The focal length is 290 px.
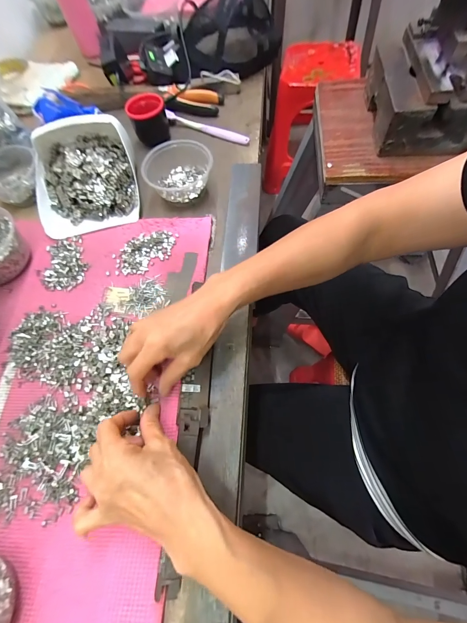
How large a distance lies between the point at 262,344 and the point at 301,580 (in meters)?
0.853

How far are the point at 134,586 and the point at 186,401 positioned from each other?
16.5cm

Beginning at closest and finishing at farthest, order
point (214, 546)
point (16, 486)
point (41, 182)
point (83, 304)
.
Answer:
point (214, 546)
point (16, 486)
point (83, 304)
point (41, 182)

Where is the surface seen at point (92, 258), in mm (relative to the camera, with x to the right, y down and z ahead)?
(-206, -78, 421)

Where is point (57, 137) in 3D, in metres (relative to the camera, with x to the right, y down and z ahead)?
(-0.285, -0.282, 0.464)

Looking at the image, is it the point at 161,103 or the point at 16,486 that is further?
the point at 161,103

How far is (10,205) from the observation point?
479 mm

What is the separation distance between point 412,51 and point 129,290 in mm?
618

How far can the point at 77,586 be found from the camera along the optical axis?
0.865ft

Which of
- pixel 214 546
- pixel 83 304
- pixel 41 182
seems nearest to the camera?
pixel 214 546

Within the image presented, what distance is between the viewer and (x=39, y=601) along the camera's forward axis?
0.261m

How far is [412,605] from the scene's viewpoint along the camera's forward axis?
0.622 meters

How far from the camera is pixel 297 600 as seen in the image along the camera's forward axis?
20.8 cm

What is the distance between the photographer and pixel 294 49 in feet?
3.643

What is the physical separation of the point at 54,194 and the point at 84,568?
485 mm

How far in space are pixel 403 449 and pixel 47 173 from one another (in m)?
0.624

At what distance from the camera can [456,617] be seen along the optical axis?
0.607 meters

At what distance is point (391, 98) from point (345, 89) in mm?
224

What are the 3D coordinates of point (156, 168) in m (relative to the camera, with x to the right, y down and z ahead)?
(-0.129, -0.238, 0.477)

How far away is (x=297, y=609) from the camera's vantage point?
0.205 metres

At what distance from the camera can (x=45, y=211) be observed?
0.452 meters

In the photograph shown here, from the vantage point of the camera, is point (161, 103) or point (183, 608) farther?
point (161, 103)

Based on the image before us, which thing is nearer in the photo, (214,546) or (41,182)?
(214,546)
